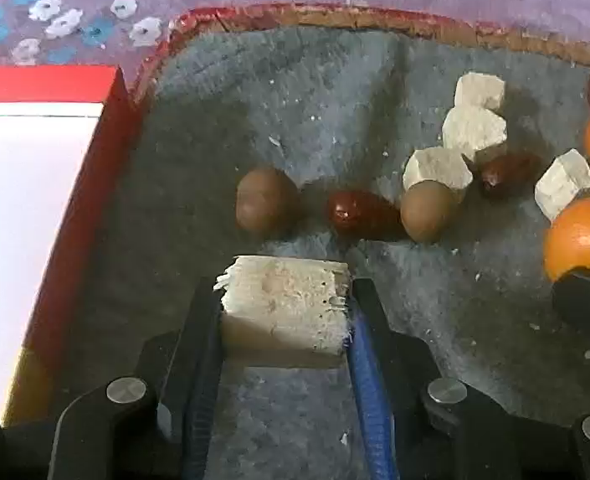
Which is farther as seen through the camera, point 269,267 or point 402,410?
point 269,267

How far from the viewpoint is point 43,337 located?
13.9 centimetres

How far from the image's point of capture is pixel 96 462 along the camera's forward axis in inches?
2.59

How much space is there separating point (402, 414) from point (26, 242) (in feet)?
0.513

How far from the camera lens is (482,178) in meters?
0.201

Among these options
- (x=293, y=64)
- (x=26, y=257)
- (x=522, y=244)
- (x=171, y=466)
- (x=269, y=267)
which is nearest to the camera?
(x=171, y=466)

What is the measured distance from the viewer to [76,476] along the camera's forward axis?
6.3cm

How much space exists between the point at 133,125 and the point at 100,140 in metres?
0.037

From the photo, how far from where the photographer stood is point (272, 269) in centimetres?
11.3

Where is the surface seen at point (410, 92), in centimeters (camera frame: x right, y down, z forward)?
(5.6, -6.9, 23.5)

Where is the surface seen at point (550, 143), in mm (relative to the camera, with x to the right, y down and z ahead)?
(124, -43, 225)

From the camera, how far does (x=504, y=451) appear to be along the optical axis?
0.069m

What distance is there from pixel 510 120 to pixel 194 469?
0.217m

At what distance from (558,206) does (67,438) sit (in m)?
0.189

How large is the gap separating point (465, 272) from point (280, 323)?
0.104 m

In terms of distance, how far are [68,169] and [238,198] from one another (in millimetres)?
77

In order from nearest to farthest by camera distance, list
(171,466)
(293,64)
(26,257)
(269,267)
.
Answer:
(171,466)
(269,267)
(26,257)
(293,64)

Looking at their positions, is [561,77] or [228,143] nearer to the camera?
[228,143]

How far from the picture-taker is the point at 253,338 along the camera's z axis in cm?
10.9

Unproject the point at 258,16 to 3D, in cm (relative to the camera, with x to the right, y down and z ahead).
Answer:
(-1.9, -11.7, 25.2)

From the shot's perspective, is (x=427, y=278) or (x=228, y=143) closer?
(x=427, y=278)

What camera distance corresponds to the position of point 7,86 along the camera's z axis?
203mm

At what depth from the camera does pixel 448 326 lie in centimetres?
17.5
